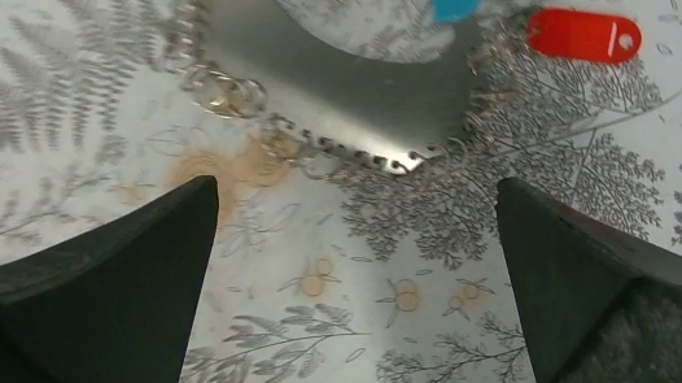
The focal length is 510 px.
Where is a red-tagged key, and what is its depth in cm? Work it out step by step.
Position in the image: (575, 34)
Edge pixels: (528, 28), (641, 43)
Apparent span = √((641 - 528)² + (43 - 28)²) = 114 px
True span ≈ 4.9 cm
Distance from the camera = focal length · true span / apparent span = 510 · 4.9 / 114 = 21.9 cm
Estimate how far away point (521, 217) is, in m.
0.129
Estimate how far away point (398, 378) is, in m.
0.237
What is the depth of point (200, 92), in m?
0.277
